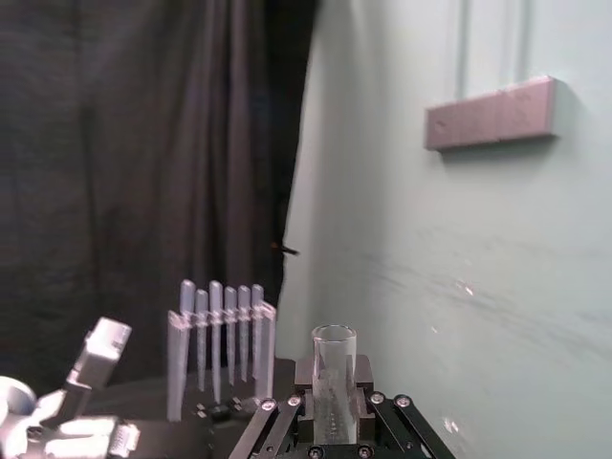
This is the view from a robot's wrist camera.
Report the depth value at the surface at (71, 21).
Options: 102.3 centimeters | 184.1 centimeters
102.3 centimeters
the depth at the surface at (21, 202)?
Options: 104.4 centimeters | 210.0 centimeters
104.4 centimeters
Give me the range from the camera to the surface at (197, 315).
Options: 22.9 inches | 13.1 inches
22.9 inches
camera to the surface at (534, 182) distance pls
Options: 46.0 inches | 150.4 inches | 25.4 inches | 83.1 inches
25.4 inches
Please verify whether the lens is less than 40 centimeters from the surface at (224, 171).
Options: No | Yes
No
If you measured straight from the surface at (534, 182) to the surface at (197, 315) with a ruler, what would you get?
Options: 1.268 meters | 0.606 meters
0.606 meters
